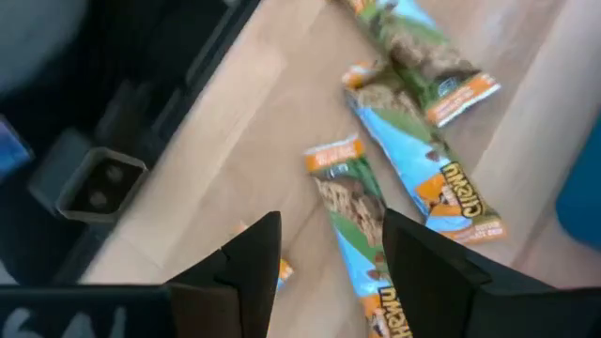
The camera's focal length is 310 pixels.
Question: How much space is there between your fingertips and the wrapper near (455, 209) (centimetres)?
Answer: About 10.6 cm.

